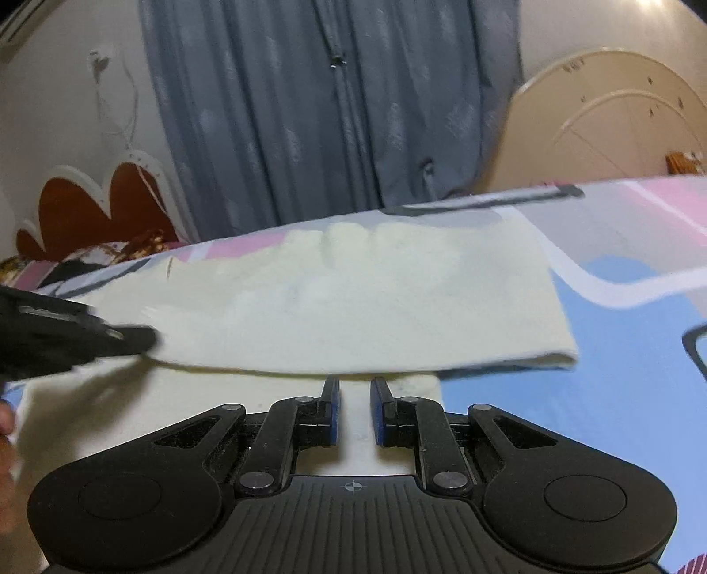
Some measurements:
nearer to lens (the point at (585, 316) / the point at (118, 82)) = point at (585, 316)
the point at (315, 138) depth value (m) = 1.048
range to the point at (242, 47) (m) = 0.806
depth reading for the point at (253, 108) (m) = 0.941
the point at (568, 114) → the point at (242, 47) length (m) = 1.207
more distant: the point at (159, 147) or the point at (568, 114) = point at (159, 147)
